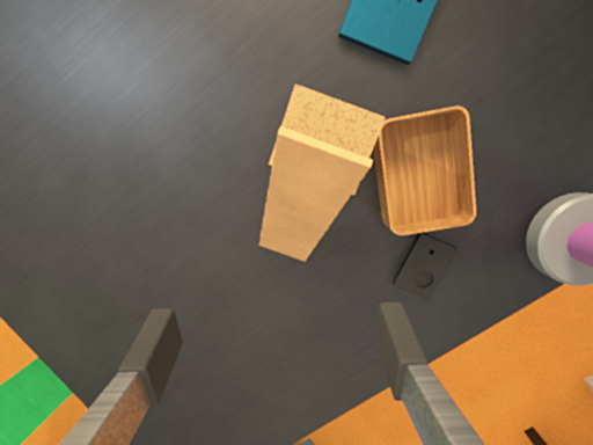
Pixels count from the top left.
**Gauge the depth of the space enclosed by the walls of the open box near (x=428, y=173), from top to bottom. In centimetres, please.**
3 centimeters

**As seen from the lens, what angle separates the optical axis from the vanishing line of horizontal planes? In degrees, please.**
78°

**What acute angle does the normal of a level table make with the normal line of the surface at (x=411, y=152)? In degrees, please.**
0°

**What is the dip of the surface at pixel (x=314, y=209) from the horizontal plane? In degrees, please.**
54°

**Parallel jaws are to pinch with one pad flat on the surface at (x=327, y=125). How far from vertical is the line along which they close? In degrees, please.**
0°

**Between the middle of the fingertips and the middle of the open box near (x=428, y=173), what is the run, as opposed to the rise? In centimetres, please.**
13 centimeters

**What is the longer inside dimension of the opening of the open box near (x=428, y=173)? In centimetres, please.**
10 centimeters

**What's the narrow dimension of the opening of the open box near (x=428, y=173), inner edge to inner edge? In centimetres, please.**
7 centimeters

